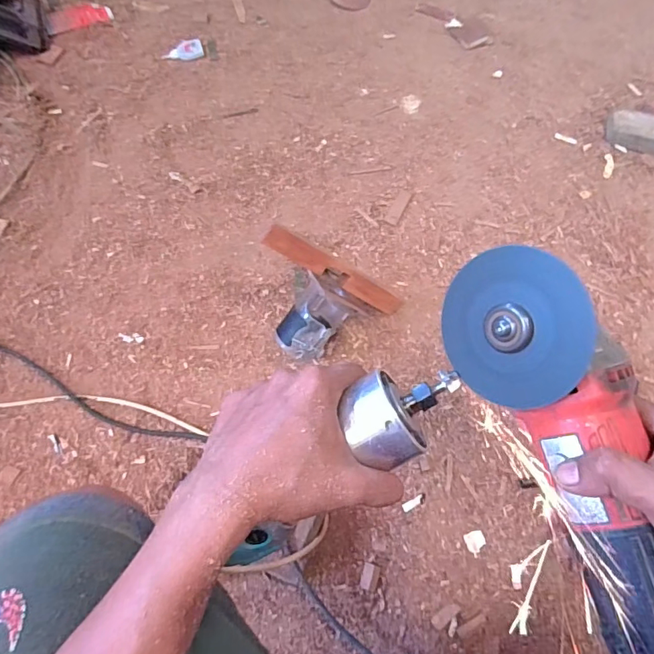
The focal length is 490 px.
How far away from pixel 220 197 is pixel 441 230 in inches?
15.68

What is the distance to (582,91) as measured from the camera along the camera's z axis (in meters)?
1.049

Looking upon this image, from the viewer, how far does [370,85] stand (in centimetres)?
101.6

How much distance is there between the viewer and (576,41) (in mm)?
1132

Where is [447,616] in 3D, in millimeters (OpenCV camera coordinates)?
(149, 359, 604)

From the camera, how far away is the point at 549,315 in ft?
0.865

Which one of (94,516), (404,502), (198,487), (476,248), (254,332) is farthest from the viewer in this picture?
(476,248)

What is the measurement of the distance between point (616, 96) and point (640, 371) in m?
0.647

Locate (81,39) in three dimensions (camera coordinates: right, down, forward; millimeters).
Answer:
(-524, -614, 1038)

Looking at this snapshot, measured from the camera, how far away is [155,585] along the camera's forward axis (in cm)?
23.6

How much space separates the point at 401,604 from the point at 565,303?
0.502 m

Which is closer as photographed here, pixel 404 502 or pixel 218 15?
pixel 404 502

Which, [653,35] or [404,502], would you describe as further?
[653,35]

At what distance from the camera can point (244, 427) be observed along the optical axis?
0.289 metres

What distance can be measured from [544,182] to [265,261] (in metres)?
0.553

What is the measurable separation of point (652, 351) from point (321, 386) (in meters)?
0.715

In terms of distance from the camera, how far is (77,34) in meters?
1.042

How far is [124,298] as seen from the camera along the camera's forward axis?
781mm

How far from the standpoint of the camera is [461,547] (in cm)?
63.8

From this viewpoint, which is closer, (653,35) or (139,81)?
(139,81)

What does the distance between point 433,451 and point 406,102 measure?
707 mm

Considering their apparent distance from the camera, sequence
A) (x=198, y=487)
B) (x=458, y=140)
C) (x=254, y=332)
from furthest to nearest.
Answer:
(x=458, y=140) → (x=254, y=332) → (x=198, y=487)

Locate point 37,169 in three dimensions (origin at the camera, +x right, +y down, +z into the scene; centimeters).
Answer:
(-52.1, -28.3, 87.4)
